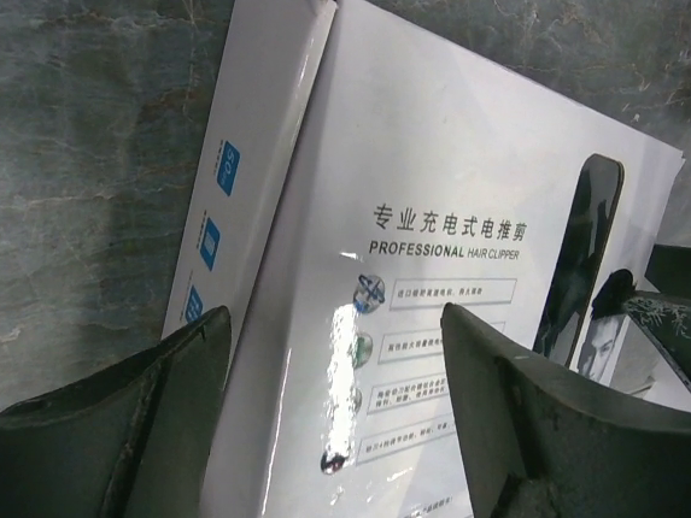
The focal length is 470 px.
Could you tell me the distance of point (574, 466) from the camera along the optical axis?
6.6cm

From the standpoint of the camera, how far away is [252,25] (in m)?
0.149

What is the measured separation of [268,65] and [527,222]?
123mm

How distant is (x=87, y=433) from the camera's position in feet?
0.212

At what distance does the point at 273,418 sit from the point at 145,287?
0.302 feet

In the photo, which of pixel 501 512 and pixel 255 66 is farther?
pixel 255 66

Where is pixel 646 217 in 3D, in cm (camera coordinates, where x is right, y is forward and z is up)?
(17.3, 27.0, 2.4)

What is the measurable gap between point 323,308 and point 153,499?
70 millimetres

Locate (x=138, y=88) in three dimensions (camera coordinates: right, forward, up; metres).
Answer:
(-0.071, 0.161, 0.059)

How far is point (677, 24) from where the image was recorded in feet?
1.041

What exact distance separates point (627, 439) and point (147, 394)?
7.4cm

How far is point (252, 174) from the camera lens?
0.142 m

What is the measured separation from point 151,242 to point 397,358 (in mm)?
109

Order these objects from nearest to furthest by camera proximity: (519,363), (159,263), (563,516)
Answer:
(563,516) → (519,363) → (159,263)

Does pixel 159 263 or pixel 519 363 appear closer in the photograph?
pixel 519 363

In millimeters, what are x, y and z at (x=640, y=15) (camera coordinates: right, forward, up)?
(184, 291, 152)

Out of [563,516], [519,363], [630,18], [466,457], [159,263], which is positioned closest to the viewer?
[563,516]

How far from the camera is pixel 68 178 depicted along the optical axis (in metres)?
0.163

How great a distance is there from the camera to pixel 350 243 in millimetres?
143

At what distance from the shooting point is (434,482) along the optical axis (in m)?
0.210

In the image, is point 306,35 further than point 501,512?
Yes

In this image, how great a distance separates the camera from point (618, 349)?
11.78 inches

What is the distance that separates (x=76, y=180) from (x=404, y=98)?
11.7 cm
